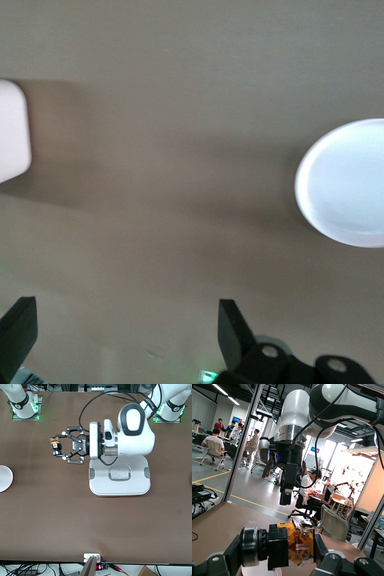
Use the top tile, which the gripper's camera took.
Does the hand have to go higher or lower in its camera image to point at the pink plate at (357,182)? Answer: Up.
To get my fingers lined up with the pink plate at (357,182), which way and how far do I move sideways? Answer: Right 31.3 cm.
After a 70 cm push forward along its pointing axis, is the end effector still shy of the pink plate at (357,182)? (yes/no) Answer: No.
